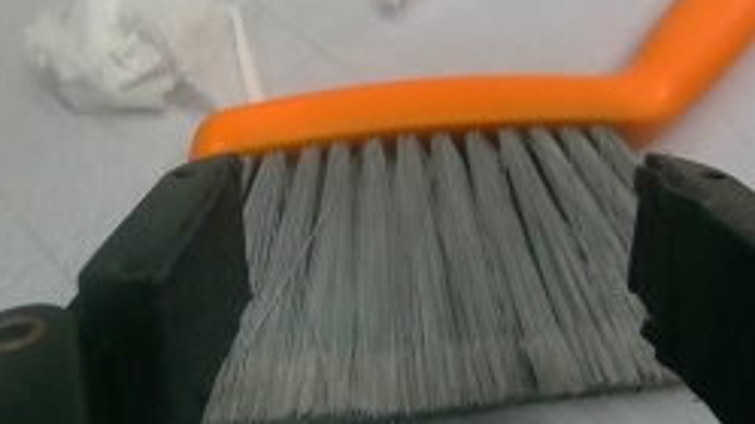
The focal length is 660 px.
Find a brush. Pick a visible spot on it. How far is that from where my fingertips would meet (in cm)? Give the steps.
Where the fingertips would meet: at (433, 201), depth ≈ 11.2 cm
Brush: at (441, 201), depth ≈ 15.2 cm
Ahead = object depth − fingertip depth = 15.2 − 11.2 = 4.0 cm
Right of the fingertips ≈ 0.5 cm
Down from the fingertips ≈ 0.2 cm
Total distance = √(ahead² + right² + down²) = √(4.0² + 0.5² + 0.2²) = 4.0 cm
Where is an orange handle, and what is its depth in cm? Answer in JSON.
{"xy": [635, 101], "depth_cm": 16.5}
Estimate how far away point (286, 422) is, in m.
0.132
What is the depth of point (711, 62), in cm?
17.7
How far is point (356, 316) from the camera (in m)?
0.140
